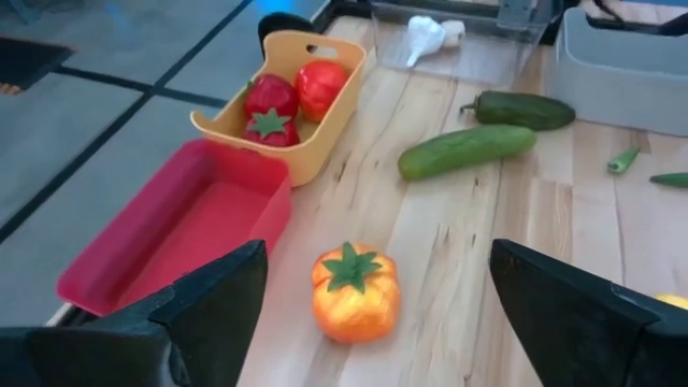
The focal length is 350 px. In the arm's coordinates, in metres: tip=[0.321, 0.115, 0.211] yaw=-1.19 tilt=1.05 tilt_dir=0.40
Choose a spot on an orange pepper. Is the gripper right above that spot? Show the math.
Orange pepper: pixel (357, 295)
Where the gripper would land: below the image
Error right in the image ≈ -0.007 m
Error up in the image ≈ 0.055 m
Image right, in the arm's axes = (cos(yaw), sin(yaw)) = (cos(-1.19), sin(-1.19)) = (0.372, -0.928)
Image up, in the arm's axes = (-sin(yaw), cos(yaw)) = (0.928, 0.372)
Move = error right · image right + error up · image up = -0.007 · (0.372, -0.928) + 0.055 · (0.928, 0.372) = (0.048, 0.027) m
Target = tip + move = (0.321, 0.115) + (0.048, 0.027) = (0.369, 0.142) m
Length of the move = √(0.048² + 0.027²) = 0.055 m
Lined up (within 0.02 m)? 0.055 ≥ 0.02, so no
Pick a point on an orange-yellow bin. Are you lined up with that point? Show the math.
Orange-yellow bin: pixel (287, 55)
Where the gripper would land: below the image
Error right in the image ≈ -0.099 m
Error up in the image ≈ 0.398 m
Image right, in the arm's axes = (cos(yaw), sin(yaw)) = (cos(-1.19), sin(-1.19)) = (0.372, -0.928)
Image up, in the arm's axes = (-sin(yaw), cos(yaw)) = (0.928, 0.372)
Move = error right · image right + error up · image up = -0.099 · (0.372, -0.928) + 0.398 · (0.928, 0.372) = (0.333, 0.240) m
Target = tip + move = (0.321, 0.115) + (0.333, 0.240) = (0.654, 0.355) m
Length of the move = √(0.333² + 0.240²) = 0.410 m
Lined up (within 0.02 m)? 0.410 ≥ 0.02, so no
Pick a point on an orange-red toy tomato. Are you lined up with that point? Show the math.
Orange-red toy tomato: pixel (324, 75)
Where the gripper would land: below the image
Error right in the image ≈ -0.045 m
Error up in the image ≈ 0.332 m
Image right, in the arm's axes = (cos(yaw), sin(yaw)) = (cos(-1.19), sin(-1.19)) = (0.372, -0.928)
Image up, in the arm's axes = (-sin(yaw), cos(yaw)) = (0.928, 0.372)
Move = error right · image right + error up · image up = -0.045 · (0.372, -0.928) + 0.332 · (0.928, 0.372) = (0.291, 0.165) m
Target = tip + move = (0.321, 0.115) + (0.291, 0.165) = (0.612, 0.280) m
Length of the move = √(0.291² + 0.165²) = 0.335 m
Lined up (within 0.02 m)? 0.335 ≥ 0.02, so no
